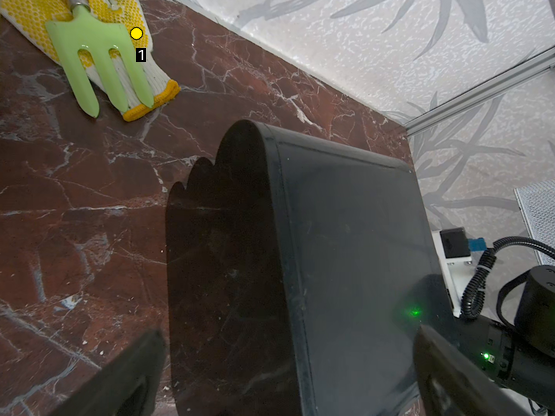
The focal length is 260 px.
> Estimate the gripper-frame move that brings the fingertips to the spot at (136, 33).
Looks like 17.6 cm to the left, 10.6 cm up and 28.9 cm forward.
